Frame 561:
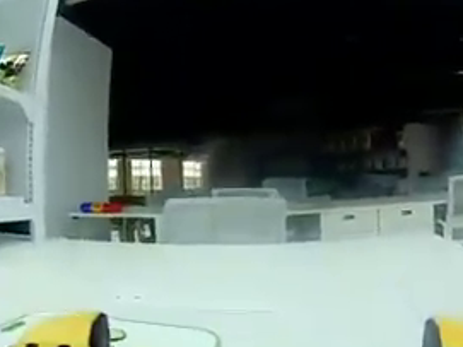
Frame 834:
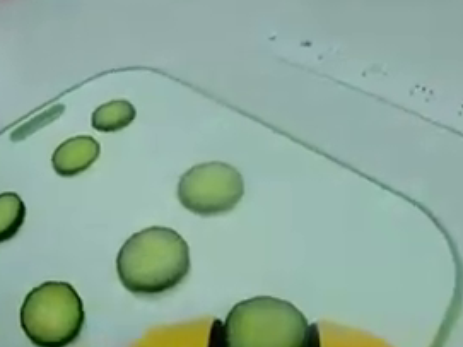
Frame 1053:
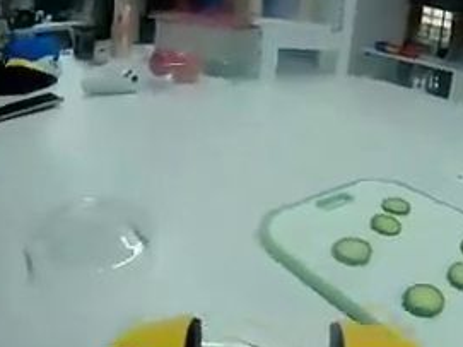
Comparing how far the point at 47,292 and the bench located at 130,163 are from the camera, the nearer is the point at 47,292.
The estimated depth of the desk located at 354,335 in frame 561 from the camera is thirty-eight centimetres.
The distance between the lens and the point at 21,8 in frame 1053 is five hundred eleven centimetres.
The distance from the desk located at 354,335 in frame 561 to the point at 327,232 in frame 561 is two hundred three centimetres.
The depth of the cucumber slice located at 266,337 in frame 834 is eleven centimetres.
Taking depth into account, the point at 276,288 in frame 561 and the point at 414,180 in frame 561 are three hundred ninety-one centimetres apart.
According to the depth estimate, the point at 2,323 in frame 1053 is nineteen centimetres from the camera.
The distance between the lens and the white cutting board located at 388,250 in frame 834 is fifteen centimetres.
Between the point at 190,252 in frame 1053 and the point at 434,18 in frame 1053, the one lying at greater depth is the point at 434,18 in frame 1053.
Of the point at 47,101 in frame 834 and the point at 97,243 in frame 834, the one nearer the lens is the point at 97,243 in frame 834.
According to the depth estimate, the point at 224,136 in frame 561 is four hundred twenty-nine centimetres from the camera.
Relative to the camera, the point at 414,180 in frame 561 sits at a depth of three hundred ninety-three centimetres.
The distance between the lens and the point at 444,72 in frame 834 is twenty-seven centimetres.
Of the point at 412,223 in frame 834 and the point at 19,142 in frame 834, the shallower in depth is the point at 412,223 in frame 834.
